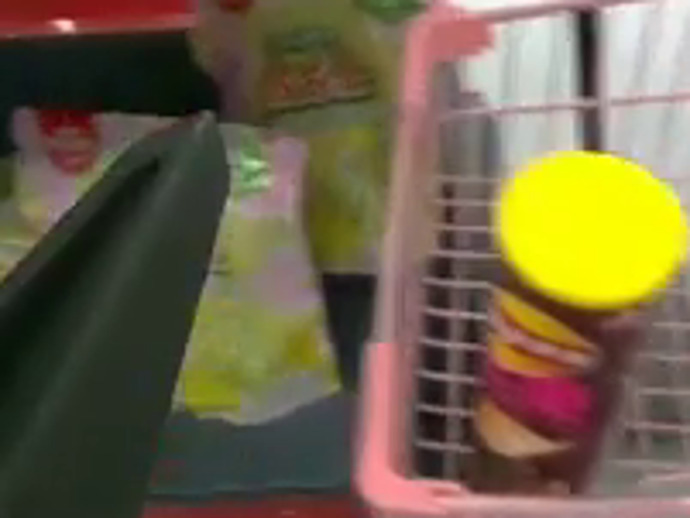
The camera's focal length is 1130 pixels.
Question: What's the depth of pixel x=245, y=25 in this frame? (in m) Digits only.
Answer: 0.743

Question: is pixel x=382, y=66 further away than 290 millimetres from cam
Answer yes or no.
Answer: Yes

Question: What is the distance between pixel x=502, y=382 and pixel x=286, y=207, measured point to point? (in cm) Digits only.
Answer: 20.2

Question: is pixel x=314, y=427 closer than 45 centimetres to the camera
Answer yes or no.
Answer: No

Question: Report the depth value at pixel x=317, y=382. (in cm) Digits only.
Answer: 73.6

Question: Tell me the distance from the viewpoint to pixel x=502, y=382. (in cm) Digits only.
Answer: 46.6

